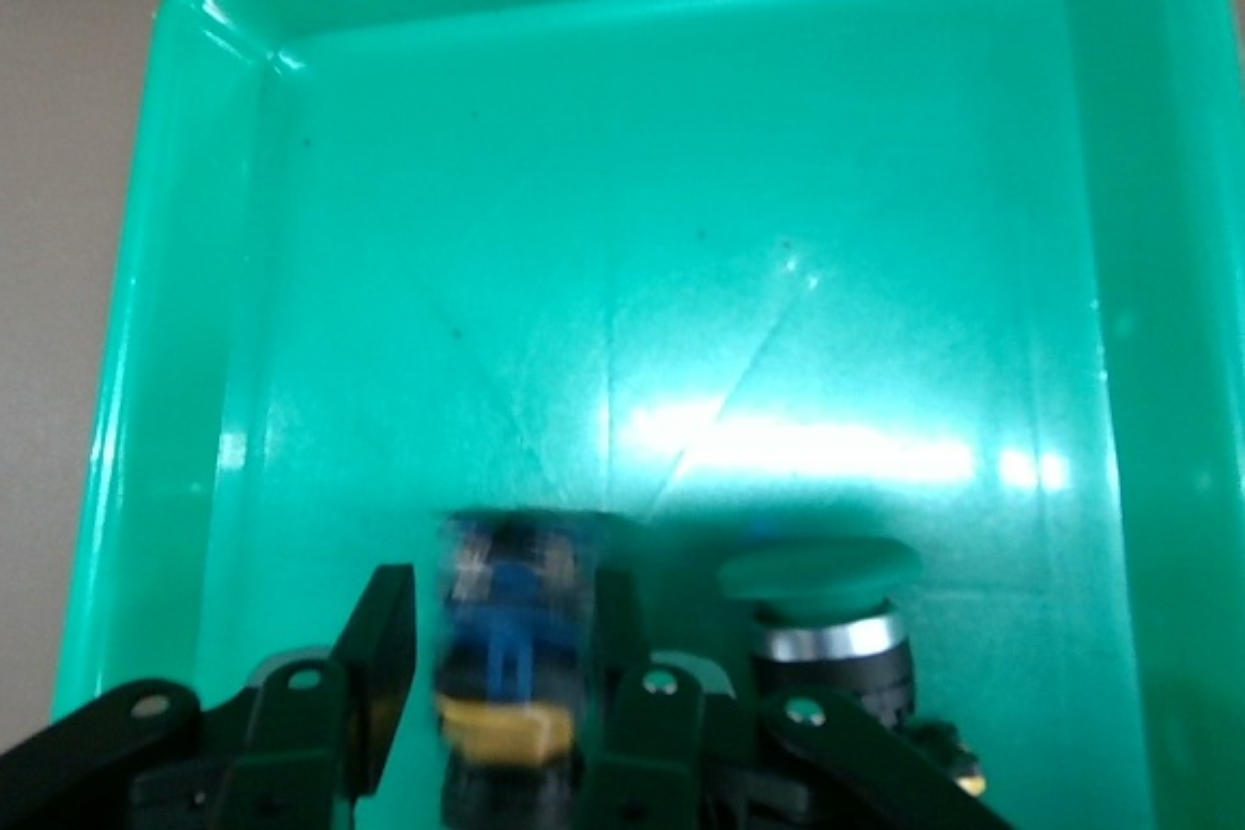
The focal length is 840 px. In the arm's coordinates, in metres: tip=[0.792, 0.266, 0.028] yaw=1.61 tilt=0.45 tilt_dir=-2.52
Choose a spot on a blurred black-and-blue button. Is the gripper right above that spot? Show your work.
Blurred black-and-blue button: at (514, 624)
Spot straight below the gripper: (507, 620)
Gap right in the image ≈ 0.010 m
Gap up in the image ≈ 0.002 m
Image right, in the arm's axes = (cos(yaw), sin(yaw)) = (cos(1.61), sin(1.61)) = (-0.039, 0.999)
Image up, in the arm's axes = (-sin(yaw), cos(yaw)) = (-0.999, -0.039)
Move = gap right * image right + gap up * image up = 0.010 * (-0.039, 0.999) + 0.002 * (-0.999, -0.039) = (-0.002, 0.010) m
New position = tip + move = (0.792, 0.266) + (-0.002, 0.010) = (0.790, 0.276) m
Length of the move = sqrt((-0.002)^2 + 0.010^2) = 0.010 m
Lined up (within 0.02 m)? 0.010 < 0.02, so yes
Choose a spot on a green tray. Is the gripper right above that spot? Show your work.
Green tray: at (732, 188)
Spot straight below the gripper: (507, 620)
Gap right in the image ≈ 0.049 m
Gap up in the image ≈ 0.097 m
Image right, in the arm's axes = (cos(yaw), sin(yaw)) = (cos(1.61), sin(1.61)) = (-0.039, 0.999)
Image up, in the arm's axes = (-sin(yaw), cos(yaw)) = (-0.999, -0.039)
Move = gap right * image right + gap up * image up = 0.049 * (-0.039, 0.999) + 0.097 * (-0.999, -0.039) = (-0.099, 0.045) m
New position = tip + move = (0.792, 0.266) + (-0.099, 0.045) = (0.693, 0.311) m
Length of the move = sqrt((-0.099)^2 + 0.045^2) = 0.109 m
Lined up (within 0.02 m)? 0.109 >= 0.02, so no
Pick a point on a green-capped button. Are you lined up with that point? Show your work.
Green-capped button: at (828, 607)
Spot straight below the gripper: (507, 620)
Gap right in the image ≈ 0.061 m
Gap up in the image ≈ 0.003 m
Image right, in the arm's axes = (cos(yaw), sin(yaw)) = (cos(1.61), sin(1.61)) = (-0.039, 0.999)
Image up, in the arm's axes = (-sin(yaw), cos(yaw)) = (-0.999, -0.039)
Move = gap right * image right + gap up * image up = 0.061 * (-0.039, 0.999) + 0.003 * (-0.999, -0.039) = (-0.005, 0.061) m
New position = tip + move = (0.792, 0.266) + (-0.005, 0.061) = (0.787, 0.327) m
Length of the move = sqrt((-0.005)^2 + 0.061^2) = 0.061 m
Lined up (within 0.02 m)? 0.061 >= 0.02, so no
